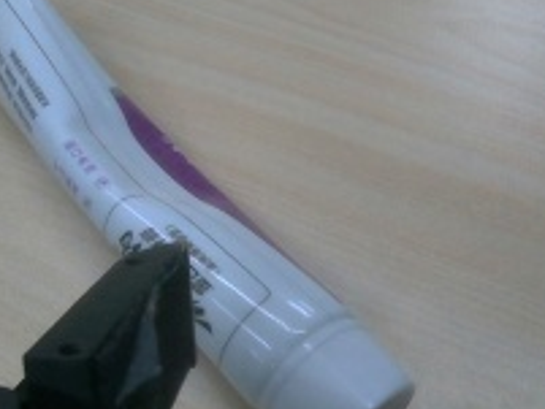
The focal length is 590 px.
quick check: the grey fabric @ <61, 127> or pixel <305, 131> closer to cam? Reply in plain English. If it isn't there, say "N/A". N/A
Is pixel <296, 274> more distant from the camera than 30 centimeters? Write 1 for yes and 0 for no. 0
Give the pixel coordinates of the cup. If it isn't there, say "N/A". N/A
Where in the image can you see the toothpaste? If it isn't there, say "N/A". <169, 209>
